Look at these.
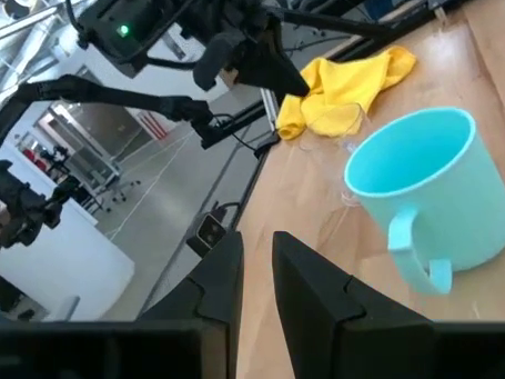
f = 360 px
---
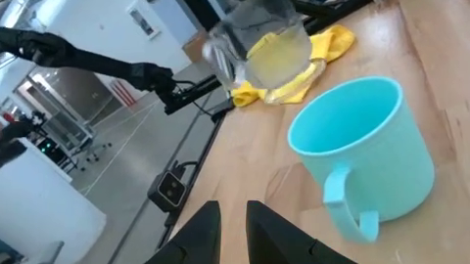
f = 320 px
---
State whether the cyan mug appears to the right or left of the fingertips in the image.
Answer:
Right
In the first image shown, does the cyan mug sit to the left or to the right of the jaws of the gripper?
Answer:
Right
